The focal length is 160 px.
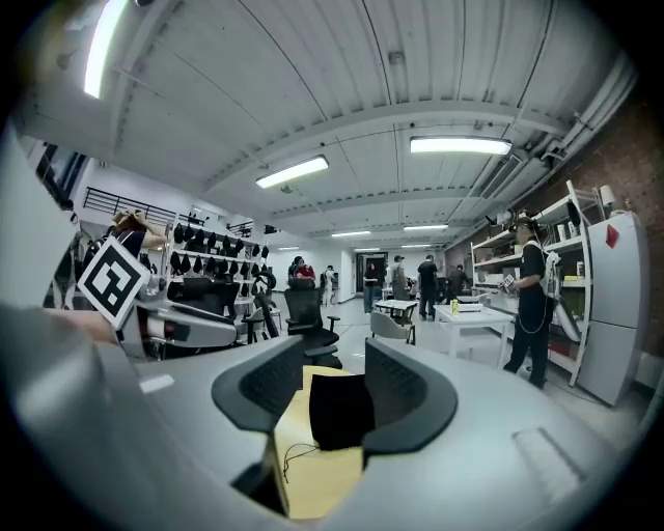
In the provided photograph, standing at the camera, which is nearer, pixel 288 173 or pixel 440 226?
pixel 288 173

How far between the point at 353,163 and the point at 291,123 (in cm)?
108.2

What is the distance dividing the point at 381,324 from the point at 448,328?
787mm

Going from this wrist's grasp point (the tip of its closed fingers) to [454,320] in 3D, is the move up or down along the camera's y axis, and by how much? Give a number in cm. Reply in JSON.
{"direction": "down", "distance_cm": 45.7}

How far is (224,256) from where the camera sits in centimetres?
242.0

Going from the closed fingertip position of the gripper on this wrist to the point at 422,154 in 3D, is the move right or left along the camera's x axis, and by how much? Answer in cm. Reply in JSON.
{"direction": "right", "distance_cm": 124.3}

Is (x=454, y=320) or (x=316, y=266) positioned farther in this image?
(x=316, y=266)

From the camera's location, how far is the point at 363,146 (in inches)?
71.74

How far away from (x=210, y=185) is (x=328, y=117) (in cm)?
245.7

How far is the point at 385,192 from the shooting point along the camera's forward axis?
116.93 inches

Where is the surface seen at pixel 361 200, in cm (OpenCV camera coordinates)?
(54.8, -129.0, 318.4)

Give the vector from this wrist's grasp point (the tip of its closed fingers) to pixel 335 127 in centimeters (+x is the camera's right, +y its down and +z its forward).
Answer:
(0.4, -148.5, 126.0)

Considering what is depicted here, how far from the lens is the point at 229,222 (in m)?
7.12

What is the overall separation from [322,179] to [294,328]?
245.0 centimetres

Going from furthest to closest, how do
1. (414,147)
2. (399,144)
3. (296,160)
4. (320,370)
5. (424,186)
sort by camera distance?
(424,186) → (296,160) → (399,144) → (414,147) → (320,370)

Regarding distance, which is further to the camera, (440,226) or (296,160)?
(440,226)

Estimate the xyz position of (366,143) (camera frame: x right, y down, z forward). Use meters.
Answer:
(0.407, -1.552, 1.759)

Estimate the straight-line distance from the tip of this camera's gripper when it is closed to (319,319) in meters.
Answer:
2.09

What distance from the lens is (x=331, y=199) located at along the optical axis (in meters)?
3.38

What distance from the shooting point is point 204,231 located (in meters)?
2.06

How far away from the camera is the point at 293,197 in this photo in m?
3.27

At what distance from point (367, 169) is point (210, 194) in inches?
127.55

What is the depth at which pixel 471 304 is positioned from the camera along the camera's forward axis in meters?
1.25

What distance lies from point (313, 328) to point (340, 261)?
9.770ft

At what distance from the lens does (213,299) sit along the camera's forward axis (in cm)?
133.8

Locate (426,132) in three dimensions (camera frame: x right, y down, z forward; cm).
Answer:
(110.5, -156.7, 141.3)

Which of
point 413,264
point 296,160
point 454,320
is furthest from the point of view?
point 413,264
